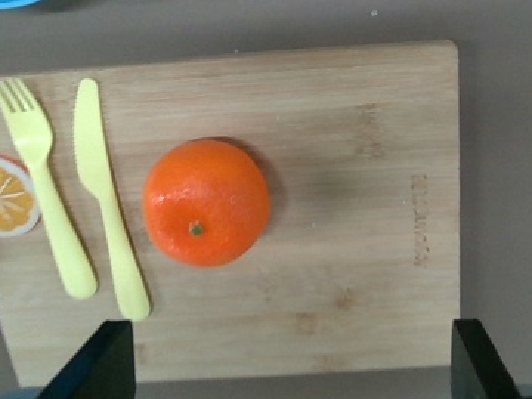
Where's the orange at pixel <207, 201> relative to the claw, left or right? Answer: Left, that's it.
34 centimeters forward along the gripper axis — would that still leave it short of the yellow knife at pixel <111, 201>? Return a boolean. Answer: false
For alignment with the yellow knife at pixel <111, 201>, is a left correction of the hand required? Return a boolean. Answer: true
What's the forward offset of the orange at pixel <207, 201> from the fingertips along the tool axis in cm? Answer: 15.6 centimeters ahead.
